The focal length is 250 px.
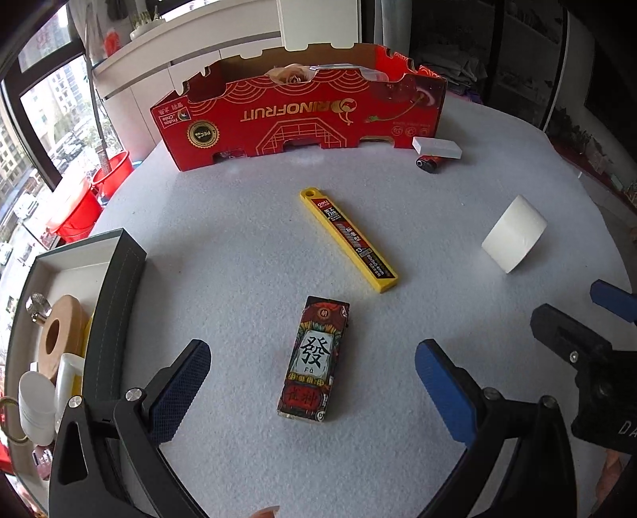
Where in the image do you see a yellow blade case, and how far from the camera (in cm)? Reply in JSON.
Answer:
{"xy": [348, 239], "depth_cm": 15.7}

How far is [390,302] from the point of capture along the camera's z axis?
14.2 centimetres

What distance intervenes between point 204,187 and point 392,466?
0.875 ft

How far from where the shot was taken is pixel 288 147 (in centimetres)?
23.6

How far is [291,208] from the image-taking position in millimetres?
188

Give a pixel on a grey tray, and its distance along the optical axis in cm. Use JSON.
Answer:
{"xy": [112, 303], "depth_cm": 12.7}

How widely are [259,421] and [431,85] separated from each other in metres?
0.293

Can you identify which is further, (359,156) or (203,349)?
(359,156)

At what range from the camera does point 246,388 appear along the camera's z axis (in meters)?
0.122

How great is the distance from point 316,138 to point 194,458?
279 millimetres

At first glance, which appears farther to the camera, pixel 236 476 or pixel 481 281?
pixel 481 281

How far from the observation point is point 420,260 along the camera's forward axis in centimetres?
15.5

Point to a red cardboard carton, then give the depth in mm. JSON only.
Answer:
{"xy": [299, 120], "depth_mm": 200}

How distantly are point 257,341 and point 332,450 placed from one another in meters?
0.075

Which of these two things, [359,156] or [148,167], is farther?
[148,167]

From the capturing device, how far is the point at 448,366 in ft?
0.264

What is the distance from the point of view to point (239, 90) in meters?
0.165

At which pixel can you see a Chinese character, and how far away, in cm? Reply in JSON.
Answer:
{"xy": [315, 359], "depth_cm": 11.8}

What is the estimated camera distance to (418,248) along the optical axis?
161 millimetres

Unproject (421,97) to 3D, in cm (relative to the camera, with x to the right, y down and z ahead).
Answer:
(10.3, -16.5, 17.1)

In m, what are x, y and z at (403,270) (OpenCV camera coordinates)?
(0.060, -0.001, 0.152)
